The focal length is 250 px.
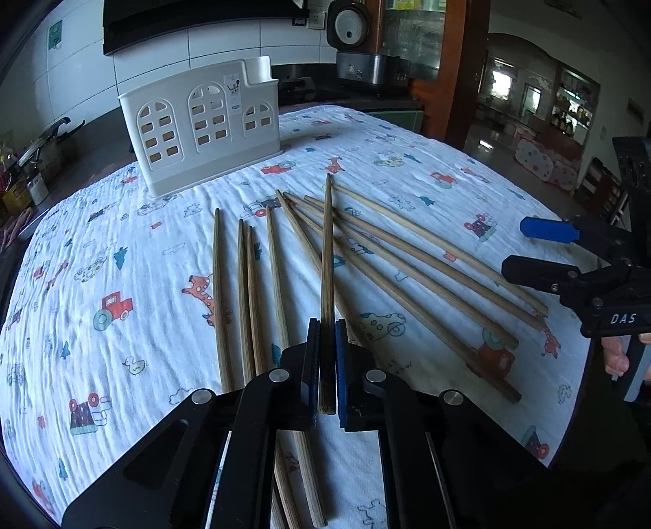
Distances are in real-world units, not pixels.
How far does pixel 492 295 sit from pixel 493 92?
18.115ft

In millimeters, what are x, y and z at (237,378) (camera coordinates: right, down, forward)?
(-50, 63, 121)

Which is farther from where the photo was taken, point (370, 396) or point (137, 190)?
point (137, 190)

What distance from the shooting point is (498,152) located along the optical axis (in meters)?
2.924

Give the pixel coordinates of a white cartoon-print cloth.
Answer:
(102, 265)

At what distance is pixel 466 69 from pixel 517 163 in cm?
310.9

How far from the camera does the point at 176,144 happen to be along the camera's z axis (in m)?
0.223

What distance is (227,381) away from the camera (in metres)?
0.116

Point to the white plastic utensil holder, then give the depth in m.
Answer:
(204, 126), 0.230 m

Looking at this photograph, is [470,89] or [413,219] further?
[470,89]

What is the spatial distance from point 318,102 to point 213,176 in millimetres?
576

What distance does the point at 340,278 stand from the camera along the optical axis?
17.1cm

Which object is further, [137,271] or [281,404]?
[137,271]

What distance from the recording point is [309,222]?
0.678 feet

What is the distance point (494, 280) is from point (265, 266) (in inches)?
7.13

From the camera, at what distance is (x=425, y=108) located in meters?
0.912

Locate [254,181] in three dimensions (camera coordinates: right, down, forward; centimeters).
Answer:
(-8.1, -9.0, 25.9)

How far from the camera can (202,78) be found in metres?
0.187

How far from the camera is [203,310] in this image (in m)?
0.150
